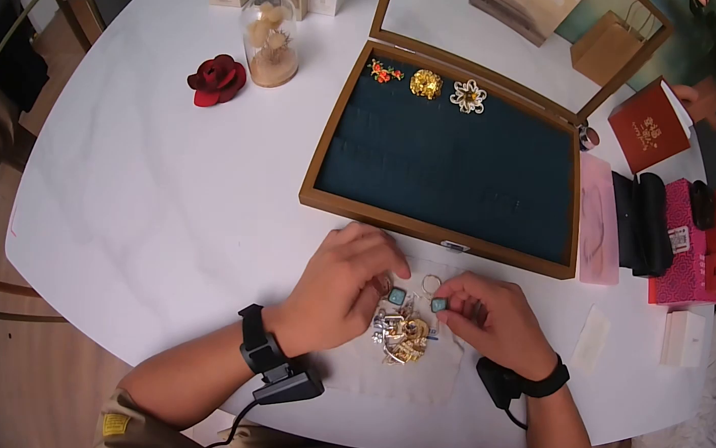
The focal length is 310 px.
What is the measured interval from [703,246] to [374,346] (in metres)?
0.570

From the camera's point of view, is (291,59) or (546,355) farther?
(291,59)

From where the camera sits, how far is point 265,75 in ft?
1.216

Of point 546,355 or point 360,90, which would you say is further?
point 360,90

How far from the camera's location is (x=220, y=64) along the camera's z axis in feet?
1.146

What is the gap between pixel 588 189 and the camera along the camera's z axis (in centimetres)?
37.7

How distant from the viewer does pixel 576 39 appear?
18.28 inches

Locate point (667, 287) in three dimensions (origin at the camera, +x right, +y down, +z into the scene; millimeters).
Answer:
(508, 106, 323)

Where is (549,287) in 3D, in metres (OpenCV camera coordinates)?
(0.251, 0.086, 0.354)

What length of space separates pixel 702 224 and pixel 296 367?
617 millimetres

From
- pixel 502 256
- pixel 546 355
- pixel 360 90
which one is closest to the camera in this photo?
pixel 546 355

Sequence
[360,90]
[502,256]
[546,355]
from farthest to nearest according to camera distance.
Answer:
[360,90] → [502,256] → [546,355]

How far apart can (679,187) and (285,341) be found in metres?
0.635

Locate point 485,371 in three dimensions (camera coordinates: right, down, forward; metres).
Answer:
(0.134, 0.162, 0.295)

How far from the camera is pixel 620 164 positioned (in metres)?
0.421

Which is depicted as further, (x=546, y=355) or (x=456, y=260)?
(x=456, y=260)

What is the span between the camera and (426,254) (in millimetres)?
349

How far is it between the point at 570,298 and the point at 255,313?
398 mm

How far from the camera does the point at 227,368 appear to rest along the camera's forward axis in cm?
24.2

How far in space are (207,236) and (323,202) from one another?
0.142 metres

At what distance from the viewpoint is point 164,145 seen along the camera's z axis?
0.358 m

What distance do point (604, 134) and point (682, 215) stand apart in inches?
8.78

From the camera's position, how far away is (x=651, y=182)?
13.49 inches
